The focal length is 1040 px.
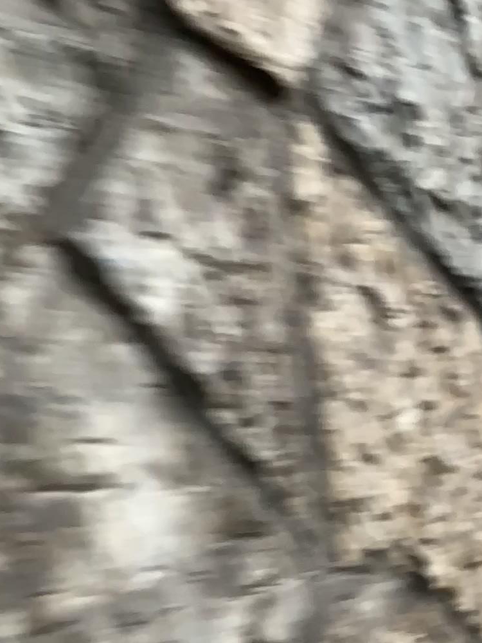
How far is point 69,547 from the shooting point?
596mm

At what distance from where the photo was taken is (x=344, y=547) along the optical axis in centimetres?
75

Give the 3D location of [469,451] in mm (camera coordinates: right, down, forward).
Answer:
(194, 110, 865)

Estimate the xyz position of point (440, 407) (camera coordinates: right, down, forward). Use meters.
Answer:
(0.16, 0.07, 0.84)

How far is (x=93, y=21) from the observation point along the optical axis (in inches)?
25.5

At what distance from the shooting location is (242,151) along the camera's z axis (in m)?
0.72

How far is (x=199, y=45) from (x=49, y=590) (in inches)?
14.2

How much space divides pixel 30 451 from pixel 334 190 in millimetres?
322

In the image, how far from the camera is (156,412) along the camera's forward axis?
65 cm

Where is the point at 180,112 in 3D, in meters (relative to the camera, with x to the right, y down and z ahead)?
(-0.04, -0.13, 0.68)

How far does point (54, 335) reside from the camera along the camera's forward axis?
0.61 metres

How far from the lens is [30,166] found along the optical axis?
23.9 inches

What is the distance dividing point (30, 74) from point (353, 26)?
0.29 metres

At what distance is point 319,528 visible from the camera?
2.41ft

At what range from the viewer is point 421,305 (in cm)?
84
